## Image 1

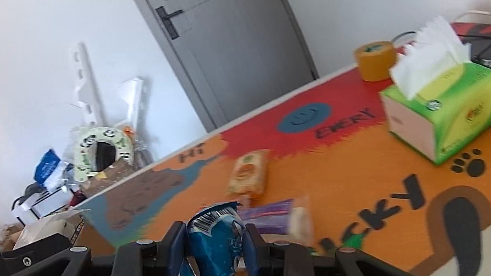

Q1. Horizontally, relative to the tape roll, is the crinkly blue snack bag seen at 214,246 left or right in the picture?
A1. Left.

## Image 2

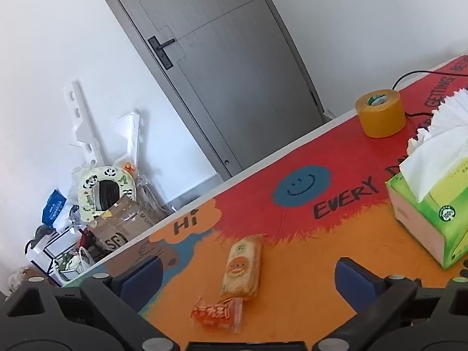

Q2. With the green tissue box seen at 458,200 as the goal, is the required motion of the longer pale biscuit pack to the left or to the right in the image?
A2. Right.

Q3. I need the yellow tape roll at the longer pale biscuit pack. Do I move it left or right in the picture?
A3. Left.

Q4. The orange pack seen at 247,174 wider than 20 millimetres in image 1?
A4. Yes.

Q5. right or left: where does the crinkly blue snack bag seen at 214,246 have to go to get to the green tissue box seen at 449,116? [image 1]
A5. Right.

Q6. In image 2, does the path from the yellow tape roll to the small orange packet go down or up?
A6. Down.

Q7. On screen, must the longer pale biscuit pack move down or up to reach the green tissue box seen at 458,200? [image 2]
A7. Up.

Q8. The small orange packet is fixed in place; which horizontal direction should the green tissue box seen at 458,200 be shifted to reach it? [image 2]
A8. Left.

